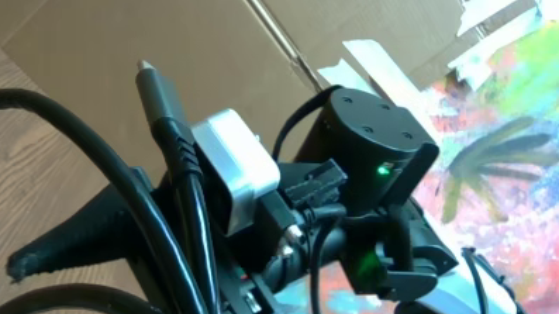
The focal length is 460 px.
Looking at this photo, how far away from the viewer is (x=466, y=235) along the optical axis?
3.862ft

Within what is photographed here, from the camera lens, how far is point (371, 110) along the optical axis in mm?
276

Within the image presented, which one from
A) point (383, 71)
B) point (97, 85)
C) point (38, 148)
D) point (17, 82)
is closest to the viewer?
point (38, 148)

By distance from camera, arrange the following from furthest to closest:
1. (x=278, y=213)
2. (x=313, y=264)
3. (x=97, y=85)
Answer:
(x=97, y=85) > (x=313, y=264) > (x=278, y=213)

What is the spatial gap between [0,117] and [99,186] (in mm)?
216

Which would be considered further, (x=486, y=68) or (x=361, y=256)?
(x=486, y=68)

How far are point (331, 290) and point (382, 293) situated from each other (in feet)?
2.901

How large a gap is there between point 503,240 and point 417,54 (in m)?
0.548

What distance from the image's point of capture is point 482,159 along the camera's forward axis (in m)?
1.090

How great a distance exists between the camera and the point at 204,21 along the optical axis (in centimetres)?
87.5

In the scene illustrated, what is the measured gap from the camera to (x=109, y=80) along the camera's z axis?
2.928ft

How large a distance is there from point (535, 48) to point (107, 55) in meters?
0.845

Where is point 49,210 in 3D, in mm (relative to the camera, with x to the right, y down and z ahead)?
(-360, 83, 676)

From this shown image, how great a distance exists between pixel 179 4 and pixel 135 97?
0.200 meters

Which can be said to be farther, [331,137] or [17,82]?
[17,82]

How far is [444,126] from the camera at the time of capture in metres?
1.040

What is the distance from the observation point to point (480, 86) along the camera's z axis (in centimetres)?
101.3

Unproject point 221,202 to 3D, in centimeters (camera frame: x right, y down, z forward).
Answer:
(-2.4, 1.8, 18.5)

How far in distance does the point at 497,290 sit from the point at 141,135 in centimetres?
71.8

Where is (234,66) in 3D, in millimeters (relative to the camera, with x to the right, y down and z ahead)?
(-91, -177, 918)

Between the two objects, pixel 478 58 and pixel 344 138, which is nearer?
pixel 344 138

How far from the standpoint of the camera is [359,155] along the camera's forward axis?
9.94 inches

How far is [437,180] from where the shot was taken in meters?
1.098
